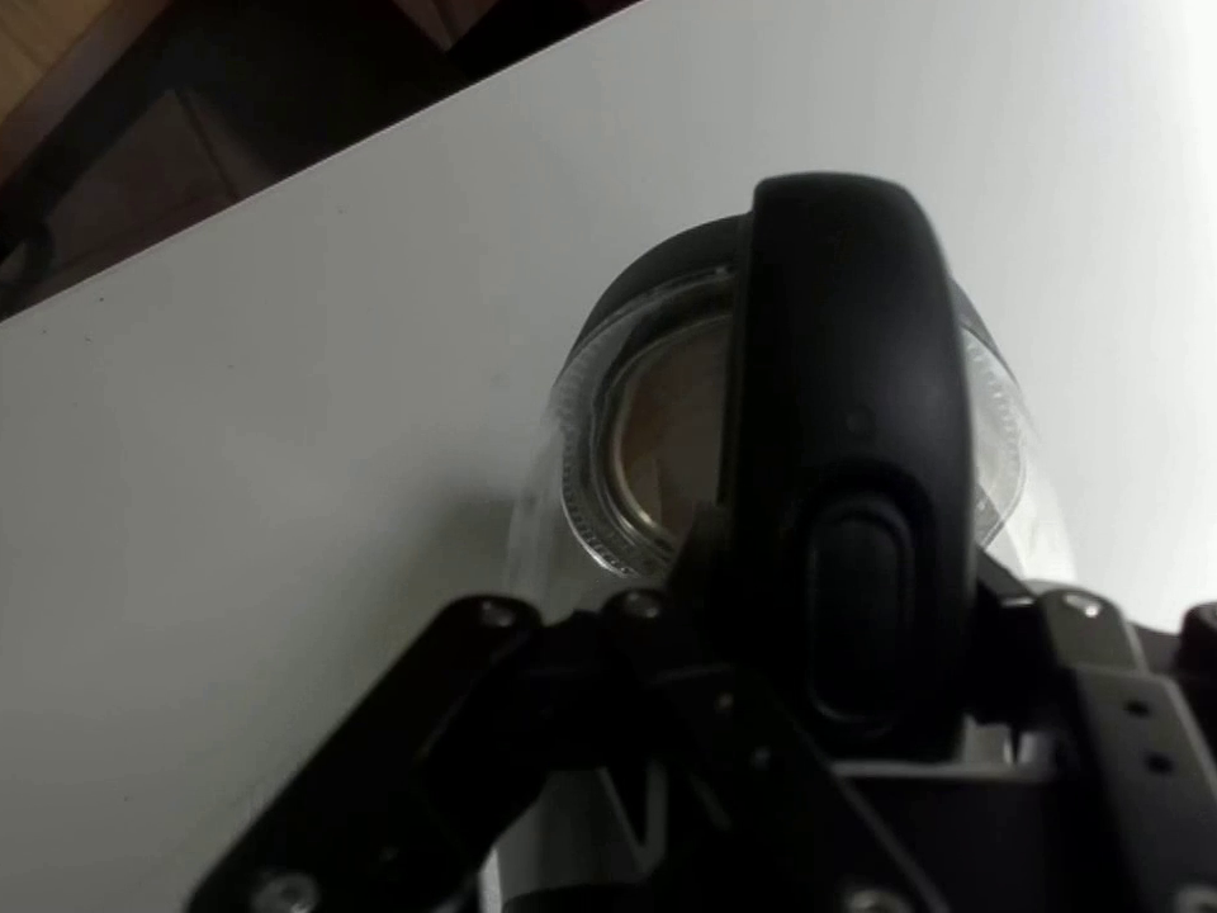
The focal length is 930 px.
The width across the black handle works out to thirty-six millimetres.
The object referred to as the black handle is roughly ninety-one millimetres long.
